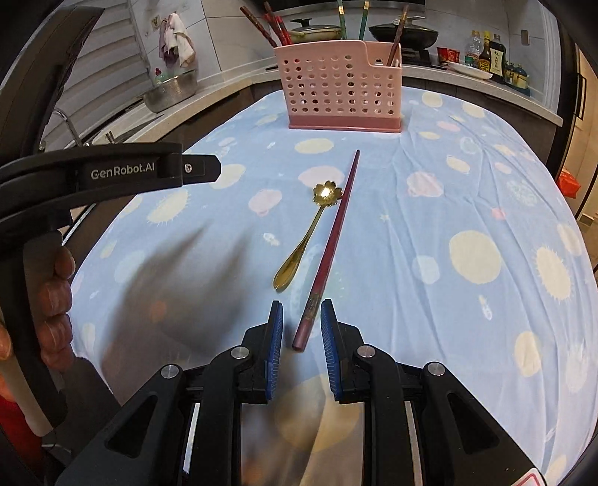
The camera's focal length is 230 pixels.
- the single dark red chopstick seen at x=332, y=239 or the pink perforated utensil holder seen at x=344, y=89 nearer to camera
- The single dark red chopstick is in front.
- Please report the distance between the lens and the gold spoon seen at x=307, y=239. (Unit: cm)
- Estimated at 18.6cm.
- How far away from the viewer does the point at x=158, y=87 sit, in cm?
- Somewhere near 57.1cm.
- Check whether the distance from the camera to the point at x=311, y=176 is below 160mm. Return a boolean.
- false
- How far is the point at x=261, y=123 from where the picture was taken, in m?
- It's 0.388m away.
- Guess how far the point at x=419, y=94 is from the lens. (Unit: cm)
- 39.2cm, roughly.
